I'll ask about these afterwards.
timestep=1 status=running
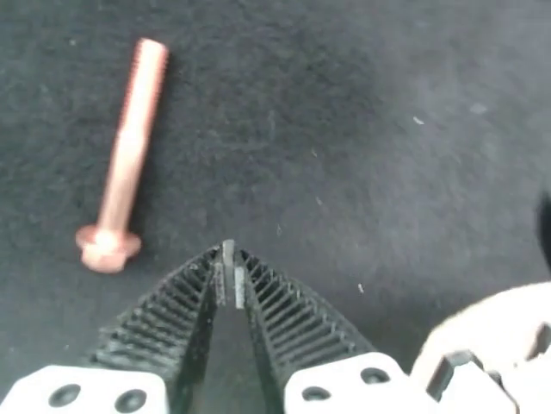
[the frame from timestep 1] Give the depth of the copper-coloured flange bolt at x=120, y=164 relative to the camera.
Approx. 127 millimeters.
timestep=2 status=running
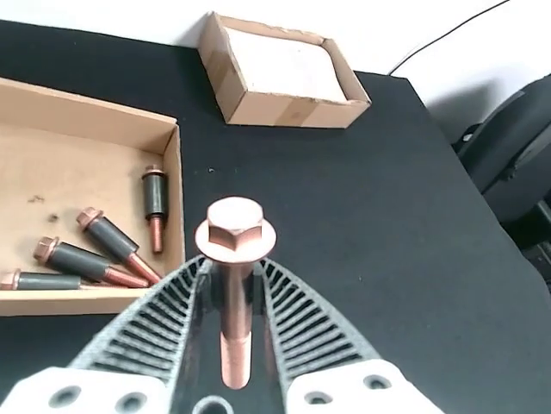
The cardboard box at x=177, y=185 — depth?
Approx. 311 millimeters.
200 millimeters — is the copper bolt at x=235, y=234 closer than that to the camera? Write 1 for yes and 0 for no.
1
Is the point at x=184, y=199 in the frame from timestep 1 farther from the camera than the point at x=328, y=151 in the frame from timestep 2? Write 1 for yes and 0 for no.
0
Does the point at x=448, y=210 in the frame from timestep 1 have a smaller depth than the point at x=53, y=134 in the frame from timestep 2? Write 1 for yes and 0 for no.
1
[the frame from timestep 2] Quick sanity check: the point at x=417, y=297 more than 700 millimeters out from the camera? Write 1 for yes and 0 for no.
0
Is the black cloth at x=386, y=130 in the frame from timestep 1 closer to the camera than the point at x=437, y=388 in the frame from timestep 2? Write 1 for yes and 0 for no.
1
